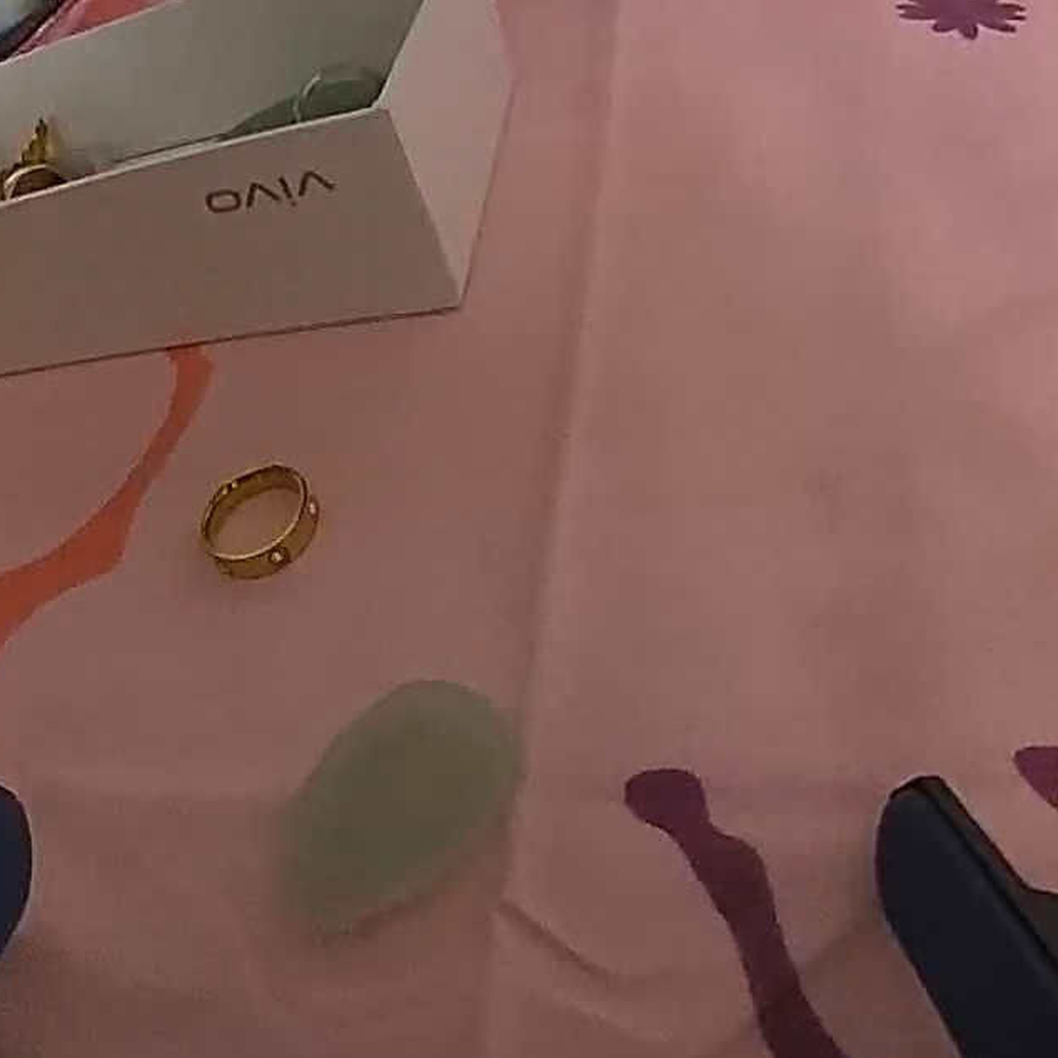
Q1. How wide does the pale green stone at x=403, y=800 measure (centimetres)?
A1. 3.9 cm

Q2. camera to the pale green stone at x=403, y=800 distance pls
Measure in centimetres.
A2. 13.6 cm

